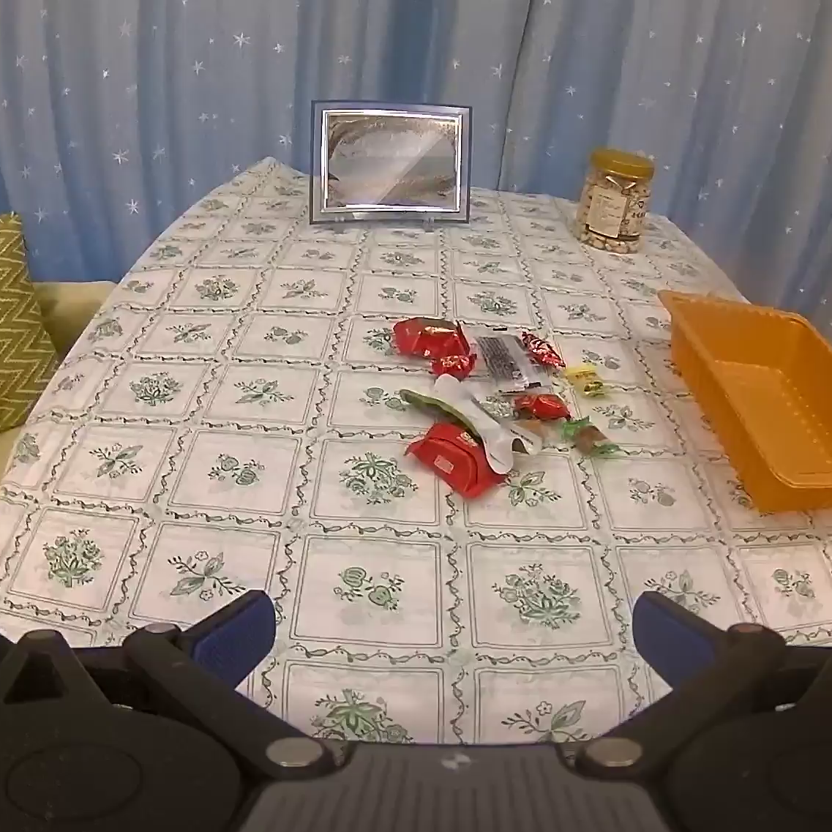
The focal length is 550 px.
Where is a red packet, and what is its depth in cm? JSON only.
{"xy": [446, 447], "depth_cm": 37.7}
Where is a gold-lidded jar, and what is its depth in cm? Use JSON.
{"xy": [617, 186], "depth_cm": 67.3}
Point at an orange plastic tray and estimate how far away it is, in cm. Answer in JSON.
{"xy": [804, 434], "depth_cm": 48.3}
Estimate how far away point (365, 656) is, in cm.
28.6
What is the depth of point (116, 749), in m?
0.052
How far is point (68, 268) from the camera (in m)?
0.972
